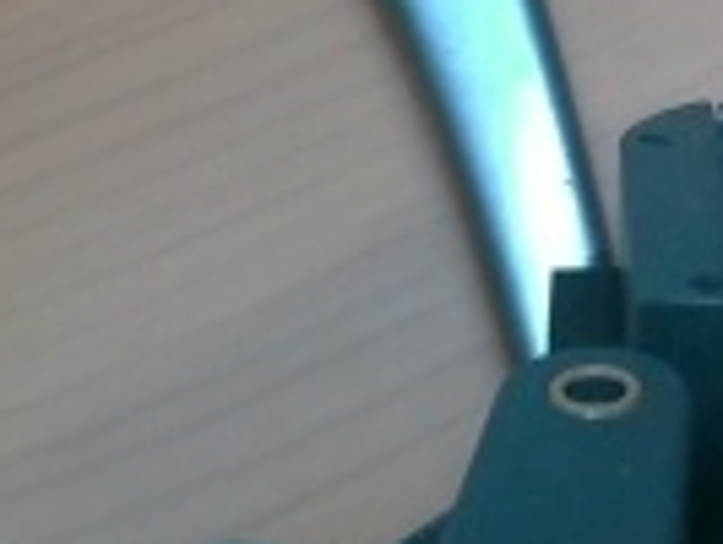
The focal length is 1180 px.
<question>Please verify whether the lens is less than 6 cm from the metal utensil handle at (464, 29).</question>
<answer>no</answer>
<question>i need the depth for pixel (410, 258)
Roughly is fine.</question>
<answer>About 12 cm from the camera.</answer>
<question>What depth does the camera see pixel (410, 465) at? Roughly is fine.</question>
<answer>It's 11 cm away.</answer>
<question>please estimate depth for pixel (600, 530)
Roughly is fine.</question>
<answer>About 6 cm.</answer>
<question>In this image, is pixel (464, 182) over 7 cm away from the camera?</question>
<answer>yes</answer>
